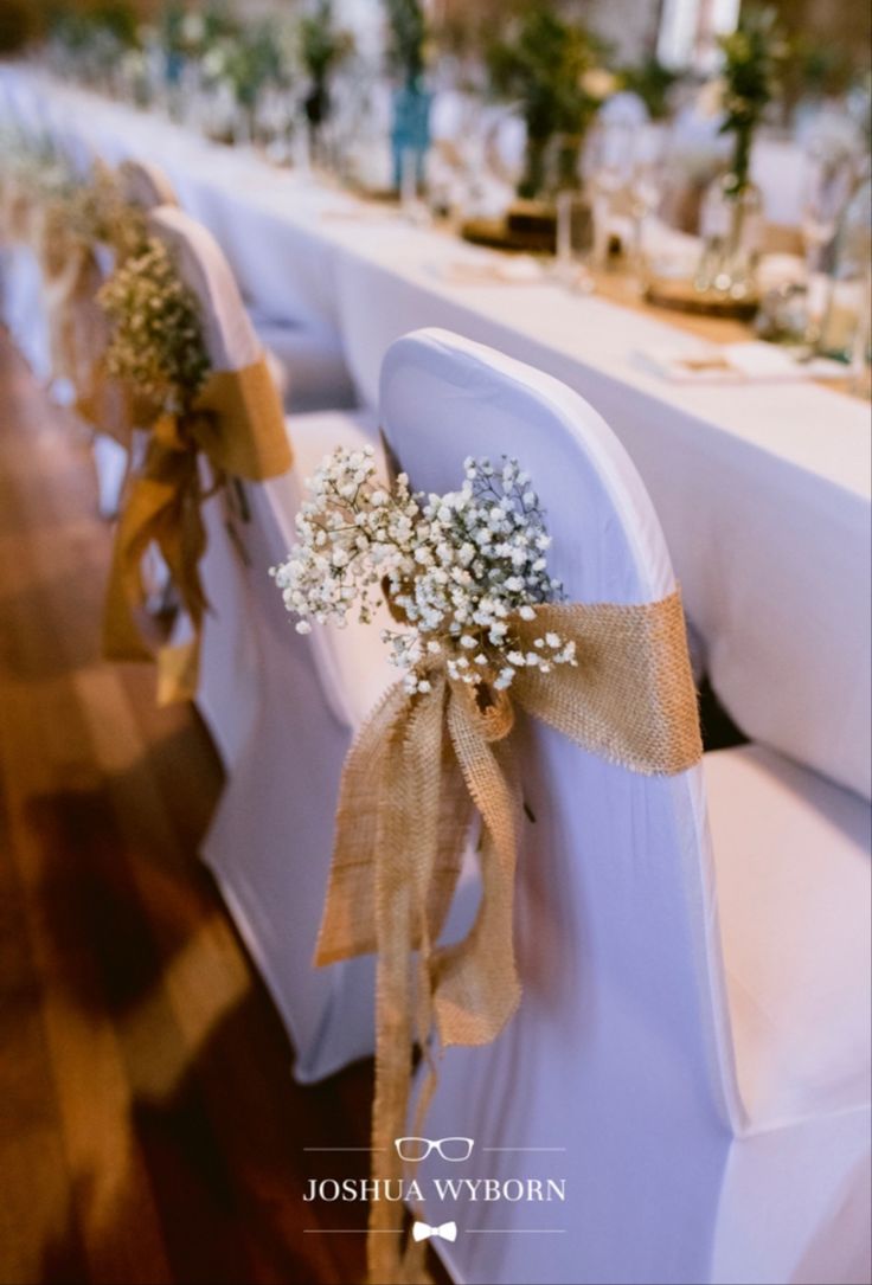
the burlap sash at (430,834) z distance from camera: 1.35 m
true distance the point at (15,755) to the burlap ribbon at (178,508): 0.67 m
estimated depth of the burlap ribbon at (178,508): 1.87 m
